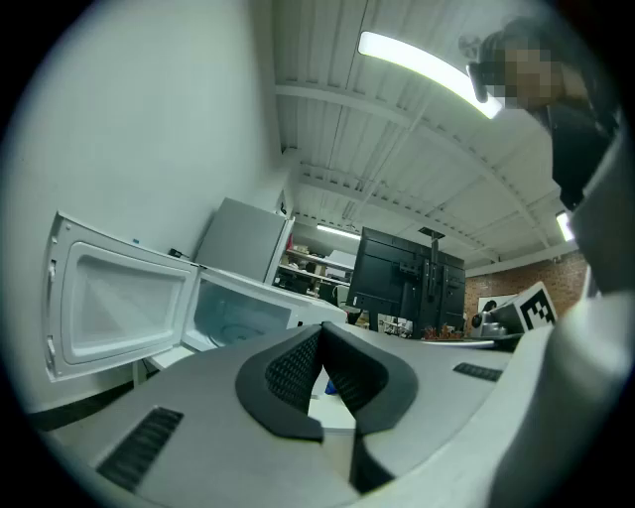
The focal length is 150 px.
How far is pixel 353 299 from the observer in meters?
1.15

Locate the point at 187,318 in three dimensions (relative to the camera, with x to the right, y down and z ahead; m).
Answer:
(-0.384, 0.194, 0.327)

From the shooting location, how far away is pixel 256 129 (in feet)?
3.90

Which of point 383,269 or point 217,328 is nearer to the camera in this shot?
point 217,328

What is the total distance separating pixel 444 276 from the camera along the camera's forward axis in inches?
43.08

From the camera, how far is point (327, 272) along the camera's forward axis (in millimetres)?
4157

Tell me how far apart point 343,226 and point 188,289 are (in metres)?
3.84

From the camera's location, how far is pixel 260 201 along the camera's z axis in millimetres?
1768

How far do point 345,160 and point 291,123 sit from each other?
0.99 m

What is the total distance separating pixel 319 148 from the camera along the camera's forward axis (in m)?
2.04

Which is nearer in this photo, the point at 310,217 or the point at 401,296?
the point at 401,296

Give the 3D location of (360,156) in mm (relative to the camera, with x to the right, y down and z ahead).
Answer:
(609, -1444, 1991)

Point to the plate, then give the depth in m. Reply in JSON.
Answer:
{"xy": [229, 333], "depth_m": 0.459}

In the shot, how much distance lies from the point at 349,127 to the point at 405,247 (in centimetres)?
165.4

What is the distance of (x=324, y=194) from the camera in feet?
10.01

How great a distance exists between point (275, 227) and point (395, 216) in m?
2.82

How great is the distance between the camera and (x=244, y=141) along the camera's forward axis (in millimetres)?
1098

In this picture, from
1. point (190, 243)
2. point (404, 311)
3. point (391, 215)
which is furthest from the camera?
point (391, 215)
